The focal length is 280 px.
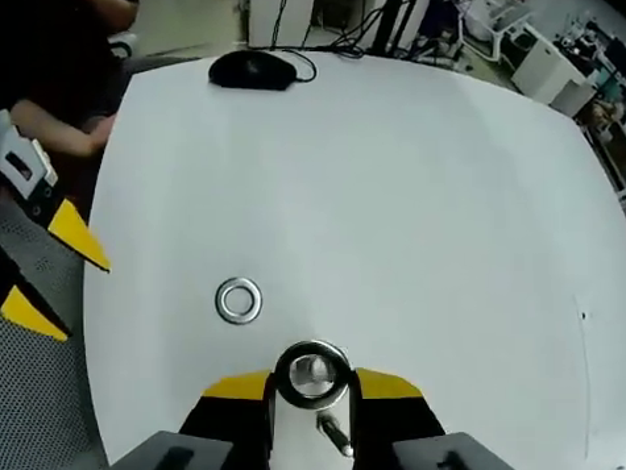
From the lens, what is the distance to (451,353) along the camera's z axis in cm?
20.9

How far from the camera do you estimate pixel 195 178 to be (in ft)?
0.80

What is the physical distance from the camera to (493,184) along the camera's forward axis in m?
0.31

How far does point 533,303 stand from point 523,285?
0.03 meters

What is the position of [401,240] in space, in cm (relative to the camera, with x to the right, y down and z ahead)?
(8.1, 0.4, 24.8)

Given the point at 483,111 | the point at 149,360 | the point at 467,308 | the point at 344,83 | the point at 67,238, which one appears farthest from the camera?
the point at 483,111

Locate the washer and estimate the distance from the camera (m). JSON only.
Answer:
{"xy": [313, 374], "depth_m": 0.126}

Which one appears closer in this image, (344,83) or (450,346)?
(450,346)

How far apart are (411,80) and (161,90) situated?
37.3 cm

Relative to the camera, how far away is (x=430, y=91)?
1.227ft

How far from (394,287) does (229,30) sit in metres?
2.44

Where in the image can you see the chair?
(8, 396)

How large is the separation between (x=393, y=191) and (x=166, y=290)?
0.23 metres

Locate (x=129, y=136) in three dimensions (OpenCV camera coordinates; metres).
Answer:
(-0.211, -0.119, 0.257)

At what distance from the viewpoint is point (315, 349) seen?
12.4cm

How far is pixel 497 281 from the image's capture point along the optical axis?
0.25 metres

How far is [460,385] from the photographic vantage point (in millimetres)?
198

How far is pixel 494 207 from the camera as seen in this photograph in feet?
0.95

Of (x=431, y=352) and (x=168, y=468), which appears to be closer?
(x=168, y=468)
